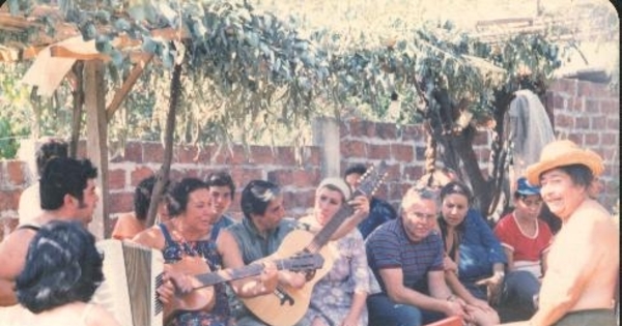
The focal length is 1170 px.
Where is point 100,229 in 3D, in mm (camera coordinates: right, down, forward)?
(-921, 290, 5105)

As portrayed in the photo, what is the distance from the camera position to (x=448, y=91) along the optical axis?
236 inches

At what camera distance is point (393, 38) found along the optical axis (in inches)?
225

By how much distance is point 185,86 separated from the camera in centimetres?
530

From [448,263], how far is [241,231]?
45.8 inches

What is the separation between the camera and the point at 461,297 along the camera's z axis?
19.3 ft

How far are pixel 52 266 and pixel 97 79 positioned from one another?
3.34ft

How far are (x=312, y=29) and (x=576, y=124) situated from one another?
4.72ft

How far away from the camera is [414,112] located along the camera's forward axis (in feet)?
19.7

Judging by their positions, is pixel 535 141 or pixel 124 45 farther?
pixel 535 141

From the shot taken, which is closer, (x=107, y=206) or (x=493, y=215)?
(x=107, y=206)

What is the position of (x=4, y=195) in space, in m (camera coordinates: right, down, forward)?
(-1.33, 0.14, 5.07)

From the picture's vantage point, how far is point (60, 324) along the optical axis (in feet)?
14.4

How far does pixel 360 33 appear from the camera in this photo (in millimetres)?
5629

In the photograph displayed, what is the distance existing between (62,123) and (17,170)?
0.32 metres

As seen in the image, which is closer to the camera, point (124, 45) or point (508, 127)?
point (124, 45)

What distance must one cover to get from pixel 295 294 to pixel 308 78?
1016 mm

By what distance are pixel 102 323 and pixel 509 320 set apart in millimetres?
2260

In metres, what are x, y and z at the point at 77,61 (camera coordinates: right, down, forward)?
(-1.02, -0.44, 5.11)

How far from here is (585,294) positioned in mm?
5453

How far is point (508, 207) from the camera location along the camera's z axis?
6.03m
